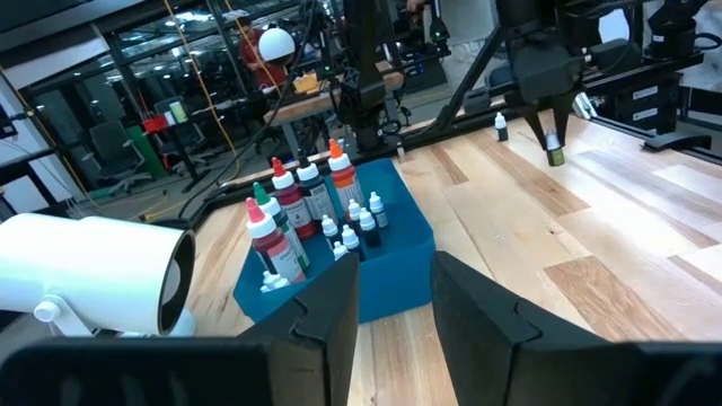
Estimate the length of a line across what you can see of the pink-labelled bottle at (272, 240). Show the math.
Actual size ≈ 3.2 cm
Edge pixels: (256, 250), (283, 234)
Size in pixels = sqrt((283 - 256)^2 + (250 - 234)^2) = 31 px
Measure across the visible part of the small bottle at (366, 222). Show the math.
Actual size ≈ 5.0 cm
Edge pixels: (361, 209), (375, 245)
Size in pixels = sqrt((375 - 361)^2 + (245 - 209)^2) = 39 px
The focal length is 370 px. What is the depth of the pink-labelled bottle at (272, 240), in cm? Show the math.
Distance from the camera = focal length * actual size / size in pixels = 370 * 3.2 / 31 = 38.2 cm
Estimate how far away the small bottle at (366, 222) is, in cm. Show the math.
Distance from the camera = focal length * actual size / size in pixels = 370 * 5.0 / 39 = 47.4 cm
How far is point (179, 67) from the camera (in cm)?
369.7
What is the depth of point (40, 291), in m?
0.319
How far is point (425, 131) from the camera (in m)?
0.740
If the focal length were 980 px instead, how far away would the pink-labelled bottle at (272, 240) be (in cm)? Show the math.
Distance from the camera = focal length * actual size / size in pixels = 980 * 3.2 / 31 = 101.2 cm
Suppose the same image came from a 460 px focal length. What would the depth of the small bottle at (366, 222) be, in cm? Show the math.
Distance from the camera = focal length * actual size / size in pixels = 460 * 5.0 / 39 = 59.0 cm
